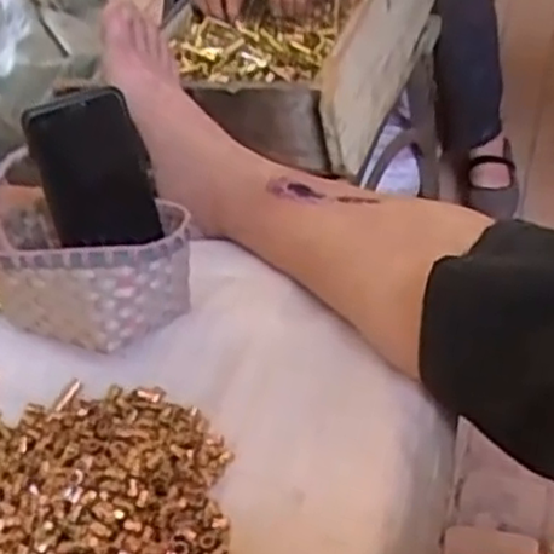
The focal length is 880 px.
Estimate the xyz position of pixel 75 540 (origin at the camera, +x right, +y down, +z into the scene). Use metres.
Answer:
(-0.124, 0.162, 0.540)

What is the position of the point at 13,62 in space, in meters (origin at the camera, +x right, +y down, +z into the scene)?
(-0.437, -0.356, 1.504)

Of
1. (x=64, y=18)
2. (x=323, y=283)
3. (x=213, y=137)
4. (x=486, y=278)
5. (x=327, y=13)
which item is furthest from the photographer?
(x=64, y=18)

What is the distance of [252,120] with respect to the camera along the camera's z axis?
3.344ft

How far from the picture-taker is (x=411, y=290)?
1.981ft

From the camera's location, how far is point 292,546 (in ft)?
1.739

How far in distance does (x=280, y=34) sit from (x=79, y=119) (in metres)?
0.680

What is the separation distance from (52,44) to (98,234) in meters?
0.982

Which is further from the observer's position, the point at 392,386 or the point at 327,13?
the point at 327,13

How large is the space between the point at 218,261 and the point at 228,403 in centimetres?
17.3

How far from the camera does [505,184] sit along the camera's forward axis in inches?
63.34

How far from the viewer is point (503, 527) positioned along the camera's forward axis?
1121 mm

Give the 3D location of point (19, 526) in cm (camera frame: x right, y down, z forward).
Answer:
(-16.1, 15.6, 55.1)

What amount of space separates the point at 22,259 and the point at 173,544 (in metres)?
0.227

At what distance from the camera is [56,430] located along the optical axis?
62.5cm

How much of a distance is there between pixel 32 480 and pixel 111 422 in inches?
2.76

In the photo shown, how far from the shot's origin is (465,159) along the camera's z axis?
1592 mm

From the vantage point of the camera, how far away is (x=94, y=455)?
57.9cm

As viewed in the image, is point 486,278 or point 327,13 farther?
point 327,13

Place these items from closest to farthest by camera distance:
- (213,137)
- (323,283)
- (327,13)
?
1. (323,283)
2. (213,137)
3. (327,13)

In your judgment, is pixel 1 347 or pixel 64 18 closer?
pixel 1 347

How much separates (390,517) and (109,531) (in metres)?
0.175

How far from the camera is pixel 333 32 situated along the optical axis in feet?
4.148
